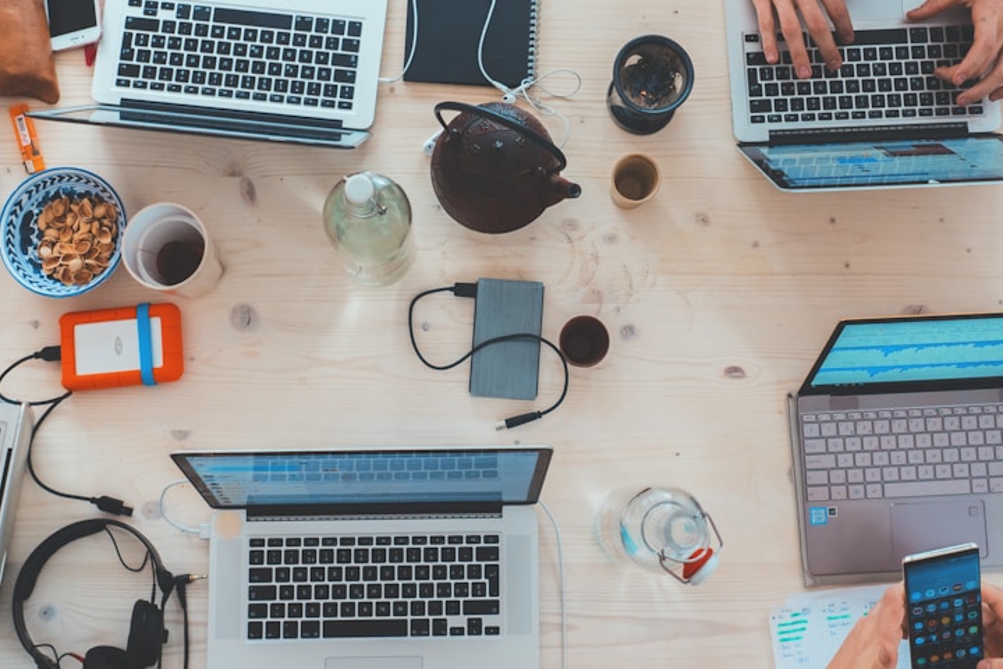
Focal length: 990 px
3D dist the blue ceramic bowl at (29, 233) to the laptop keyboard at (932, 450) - 922 mm
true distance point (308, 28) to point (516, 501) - 513 mm
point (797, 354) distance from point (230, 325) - 583 mm
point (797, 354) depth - 1021 mm
